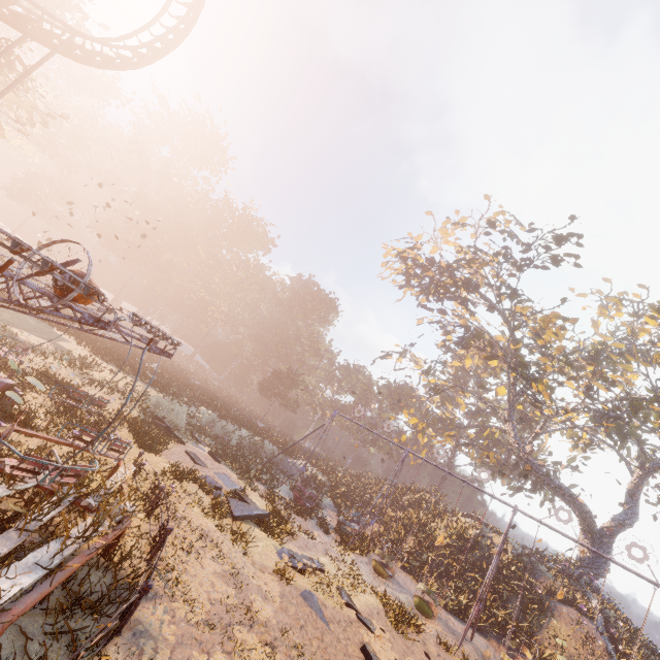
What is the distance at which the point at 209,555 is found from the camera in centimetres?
829

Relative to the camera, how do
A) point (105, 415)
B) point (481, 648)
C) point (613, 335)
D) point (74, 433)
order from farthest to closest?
point (613, 335) > point (481, 648) > point (105, 415) > point (74, 433)

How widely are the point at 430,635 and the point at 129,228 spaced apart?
59597 mm

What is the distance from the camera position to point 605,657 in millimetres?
16859

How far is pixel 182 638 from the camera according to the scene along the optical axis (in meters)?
5.50

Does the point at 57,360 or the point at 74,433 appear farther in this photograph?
the point at 57,360

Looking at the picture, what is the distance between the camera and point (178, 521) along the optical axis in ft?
29.6

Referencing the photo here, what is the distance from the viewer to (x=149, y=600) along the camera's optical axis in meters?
5.85

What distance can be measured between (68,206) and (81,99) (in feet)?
53.9

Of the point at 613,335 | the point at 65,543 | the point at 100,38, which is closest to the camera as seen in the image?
the point at 65,543

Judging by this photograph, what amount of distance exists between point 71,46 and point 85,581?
2040 cm

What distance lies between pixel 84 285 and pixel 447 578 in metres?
24.9

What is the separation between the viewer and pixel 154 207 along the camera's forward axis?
58281 millimetres

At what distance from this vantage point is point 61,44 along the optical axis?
45.1 feet

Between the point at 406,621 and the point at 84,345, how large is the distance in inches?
918

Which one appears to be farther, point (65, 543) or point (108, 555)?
point (108, 555)

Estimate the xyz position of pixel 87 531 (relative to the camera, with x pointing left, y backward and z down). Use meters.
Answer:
(3.67, -4.98, 3.05)

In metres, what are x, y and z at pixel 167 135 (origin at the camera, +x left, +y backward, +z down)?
(29.89, -60.72, -35.77)

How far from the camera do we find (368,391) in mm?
60656

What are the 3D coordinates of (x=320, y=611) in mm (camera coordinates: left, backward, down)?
(284, -9570, 8150)

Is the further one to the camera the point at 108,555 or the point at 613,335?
the point at 613,335

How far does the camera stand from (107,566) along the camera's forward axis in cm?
585

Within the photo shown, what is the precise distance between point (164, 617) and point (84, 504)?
2446mm
